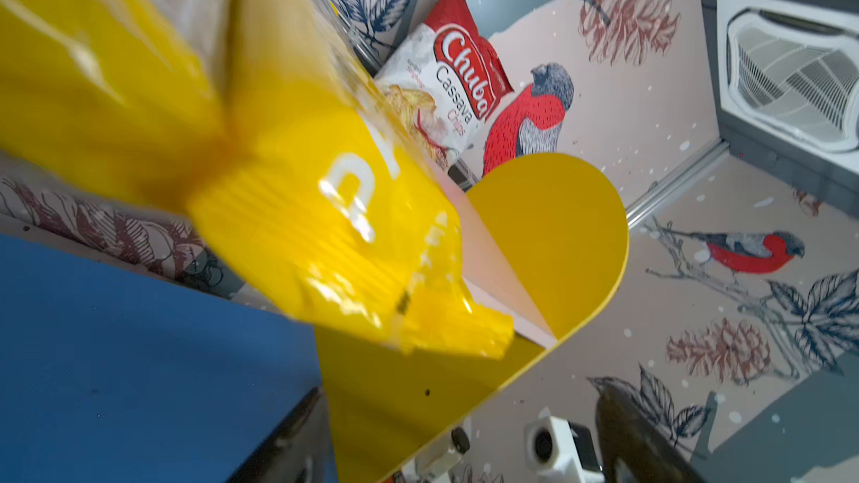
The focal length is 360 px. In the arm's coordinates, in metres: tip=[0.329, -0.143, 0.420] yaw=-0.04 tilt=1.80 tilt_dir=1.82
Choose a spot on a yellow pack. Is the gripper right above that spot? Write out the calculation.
Yellow pack: pixel (302, 185)
Spot straight below the gripper: below the picture
Gap right in the picture ≈ -0.061 m
Gap up in the picture ≈ -0.028 m (measured parallel to the ground, though from here the point appears above the landing spot)
Picture right, in the arm's axes = (cos(yaw), sin(yaw)) = (cos(-0.04), sin(-0.04)) = (0.999, -0.040)
Picture up, in the arm's axes = (-sin(yaw), cos(yaw)) = (0.040, 0.999)
Move = gap right × picture right + gap up × picture up = -0.061 × (0.999, -0.040) + (-0.028) × (0.040, 0.999) = (-0.062, -0.026) m
New position = tip + move = (0.329, -0.143) + (-0.062, -0.026) = (0.267, -0.169) m
Length of the move = √((-0.062)² + (-0.026)²) = 0.067 m
Lined up (within 0.02 m)? 0.067 ≥ 0.02, so no
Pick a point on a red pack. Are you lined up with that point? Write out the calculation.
Red pack: pixel (443, 81)
Spot straight below the gripper: below the picture
Gap right in the picture ≈ -0.130 m
Gap up in the picture ≈ 0.363 m
Picture right, in the arm's axes = (cos(yaw), sin(yaw)) = (cos(-0.04), sin(-0.04)) = (0.999, -0.040)
Picture up, in the arm's axes = (-sin(yaw), cos(yaw)) = (0.040, 0.999)
Move = gap right × picture right + gap up × picture up = -0.130 × (0.999, -0.040) + 0.363 × (0.040, 0.999) = (-0.115, 0.368) m
New position = tip + move = (0.329, -0.143) + (-0.115, 0.368) = (0.214, 0.225) m
Length of the move = √((-0.115)² + 0.368²) = 0.386 m
Lined up (within 0.02 m)? 0.386 ≥ 0.02, so no
